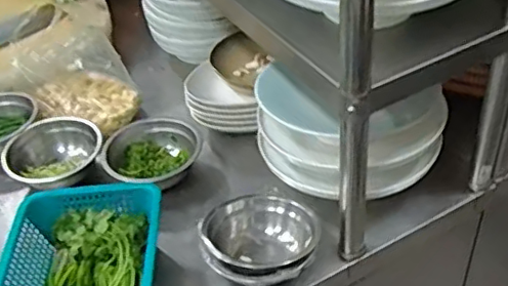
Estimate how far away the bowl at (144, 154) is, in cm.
108.3
